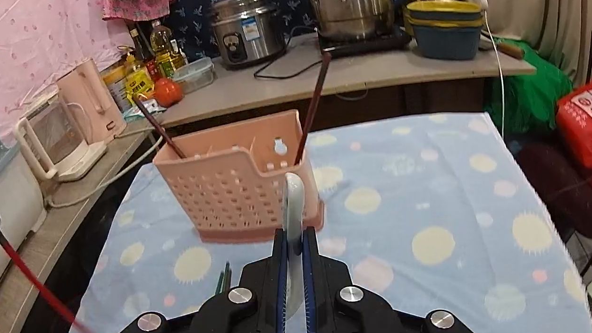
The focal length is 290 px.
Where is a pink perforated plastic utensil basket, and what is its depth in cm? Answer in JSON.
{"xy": [228, 183], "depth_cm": 33.4}
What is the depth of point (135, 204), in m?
0.539
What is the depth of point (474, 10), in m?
0.554
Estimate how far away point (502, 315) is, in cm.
20.9
